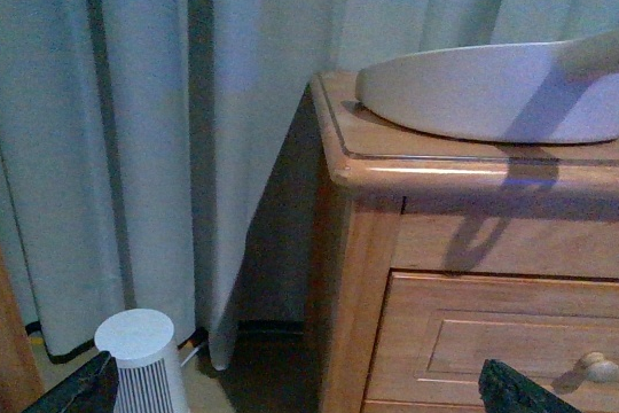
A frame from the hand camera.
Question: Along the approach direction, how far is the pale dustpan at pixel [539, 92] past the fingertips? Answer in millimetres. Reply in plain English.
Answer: Moving straight along its axis, the tool tip reaches the level of the pale dustpan at pixel [539, 92] after 247 mm.

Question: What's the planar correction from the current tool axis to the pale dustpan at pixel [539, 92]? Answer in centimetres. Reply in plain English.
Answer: To line the gripper up with the pale dustpan at pixel [539, 92] in its own frame, it should move 18.1 cm to the right and 2.4 cm up.

